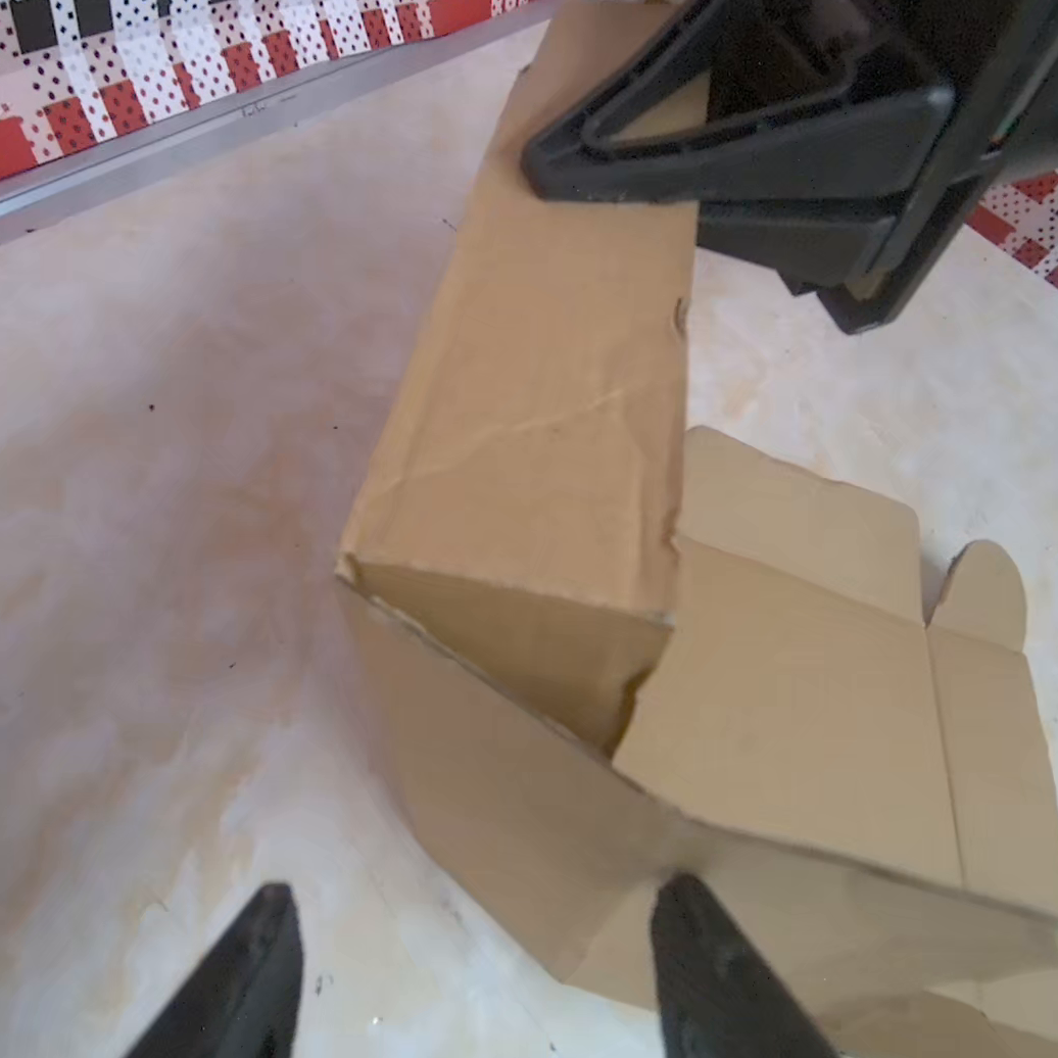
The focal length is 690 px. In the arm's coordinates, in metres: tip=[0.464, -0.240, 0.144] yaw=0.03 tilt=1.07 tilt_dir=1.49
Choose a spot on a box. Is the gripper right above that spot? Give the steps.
Box: at (638, 643)
Where the gripper would land: (378, 982)
Gap right in the image ≈ 0.022 m
Gap up in the image ≈ 0.033 m
Image right, in the arm's axes = (cos(yaw), sin(yaw)) = (cos(0.03), sin(0.03)) = (1.000, 0.030)
Image up, in the arm's axes = (-sin(yaw), cos(yaw)) = (-0.030, 1.000)
Move = gap right · image right + gap up · image up = 0.022 · (1.000, 0.030) + 0.033 · (-0.030, 1.000) = (0.021, 0.034) m
New position = tip + move = (0.464, -0.240) + (0.021, 0.034) = (0.485, -0.206) m
Distance to move = √(0.021² + 0.034²) = 0.040 m
Lined up (within 0.02 m)? 0.040 ≥ 0.02, so no
